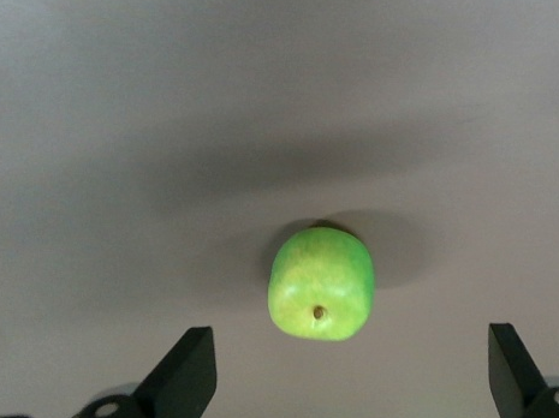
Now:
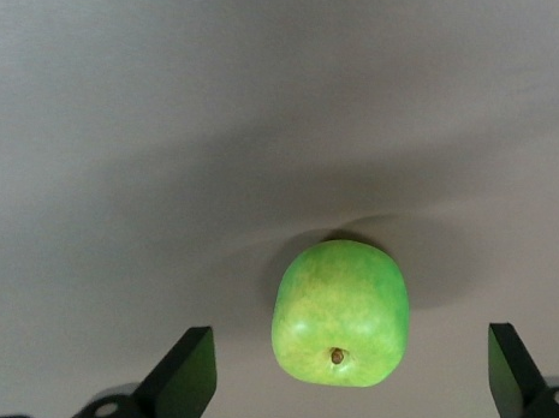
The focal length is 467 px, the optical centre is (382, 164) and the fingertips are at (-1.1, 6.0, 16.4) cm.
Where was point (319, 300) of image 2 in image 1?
[308, 268]
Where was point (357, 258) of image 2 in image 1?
[337, 240]
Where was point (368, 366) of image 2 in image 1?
[341, 322]
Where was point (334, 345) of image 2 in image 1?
[317, 303]
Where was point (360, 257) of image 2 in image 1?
[339, 239]
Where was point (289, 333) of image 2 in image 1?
[283, 292]
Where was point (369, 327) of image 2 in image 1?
[344, 290]
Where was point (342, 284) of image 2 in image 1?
[325, 257]
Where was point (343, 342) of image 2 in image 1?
[324, 301]
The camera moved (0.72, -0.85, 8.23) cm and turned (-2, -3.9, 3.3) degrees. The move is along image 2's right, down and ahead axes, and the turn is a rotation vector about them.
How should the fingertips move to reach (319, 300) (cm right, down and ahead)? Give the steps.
Match in image 1: (308, 268)
Lens distortion: small
With the camera's turn undone = (308, 268) rotated by (2, 3.9, -3.3) degrees = (346, 253)
Disparity in y = 253 − 300 = -47 px
Pixels from centre = 253 − 164 = 89 px
Depth = (focal length × move down − pixels from centre × move ahead) / disparity = (467 × (-0.85) − 89 × 8.23) / (-47) = (-396.95 − 732.47) / (-47) = -1129.42 / (-47) = 24.0 cm
Right of the camera = (x − centre x) × depth / focal length = (319 − 382) × 24.0 / 467 = -3.2 cm
Down from the camera = (y − centre y) × depth / focal length = (300 − 164) × 24.0 / 467 = 7.0 cm
Offset = (right, down, depth) − fingertips = (-3.2, 7.0, 24.0) − (-1.1, 6.0, 16.4) = (-2.1, 1.0, 7.6) cm
Would closing now pinch that exact spot? no
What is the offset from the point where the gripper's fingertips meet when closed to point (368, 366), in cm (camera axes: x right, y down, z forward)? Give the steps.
Match in image 1: (341, 322)
Lens distortion: small
With the camera's turn undone = (341, 322) rotated by (2, 3.9, -3.3) degrees = (382, 305)
Disparity in y = 305 − 366 = -61 px
Pixels from centre = 305 − 164 = 141 px
Depth = (focal length × move down − pixels from centre × move ahead) / disparity = (467 × (-0.85) − 141 × 8.23) / (-61) = (-396.95 − 1160.43) / (-61) = -1557.38 / (-61) = 25.5 cm
Right of the camera = (x − centre x) × depth / focal length = (368 − 382) × 25.5 / 467 = -0.8 cm
Down from the camera = (y − centre y) × depth / focal length = (366 − 164) × 25.5 / 467 = 11.0 cm
Offset = (right, down, depth) − fingertips = (-0.8, 11.0, 25.5) − (-1.1, 6.0, 16.4) = (0.3, 5.0, 9.1) cm
Would closing now pinch that exact spot? no
